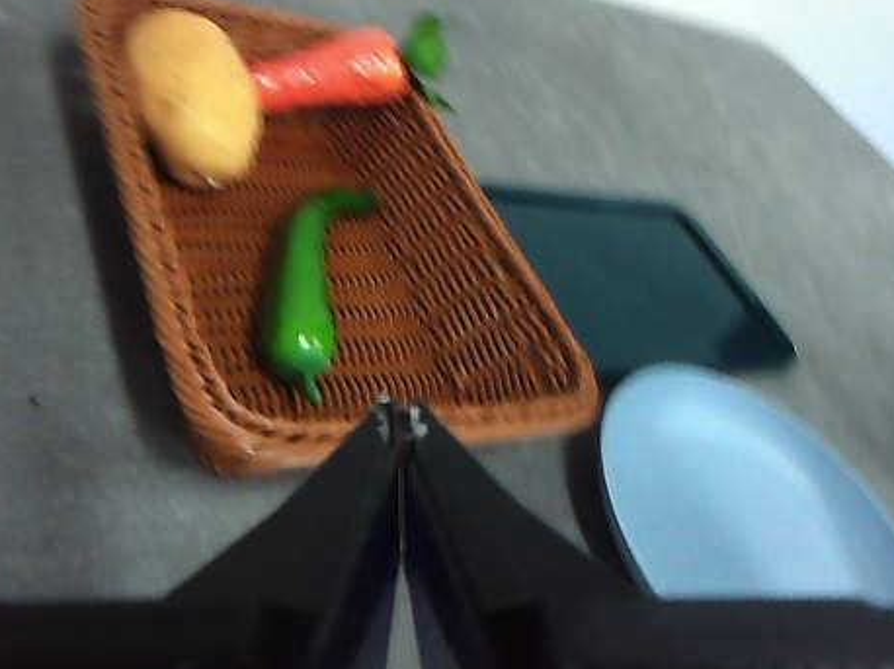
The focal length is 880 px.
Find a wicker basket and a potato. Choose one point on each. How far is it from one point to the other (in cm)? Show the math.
Wicker basket: at (449, 322), depth ≈ 44.7 cm
Potato: at (198, 92), depth ≈ 40.8 cm
Gap across the image ≈ 16.1 cm
Depth gap = 44.7 - 40.8 = 3.9 cm
Straight-line distance = √(gap across the image² + depth gap²) = √(16.1² + 3.9²) = 16.6 cm
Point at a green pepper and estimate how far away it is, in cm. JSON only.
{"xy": [297, 318], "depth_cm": 37.1}
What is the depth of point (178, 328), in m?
0.314
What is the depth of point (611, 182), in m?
0.687
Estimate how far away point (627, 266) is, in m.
0.602
